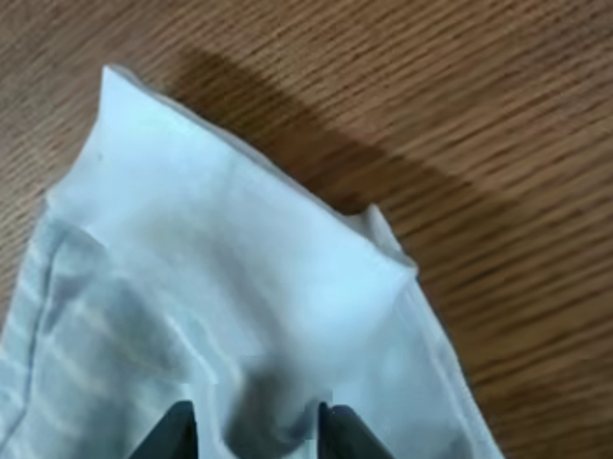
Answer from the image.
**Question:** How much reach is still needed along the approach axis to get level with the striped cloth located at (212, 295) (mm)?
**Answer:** 35 millimetres in the pointing direction.

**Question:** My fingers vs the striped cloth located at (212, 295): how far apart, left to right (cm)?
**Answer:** Close to 1.3 centimetres left.

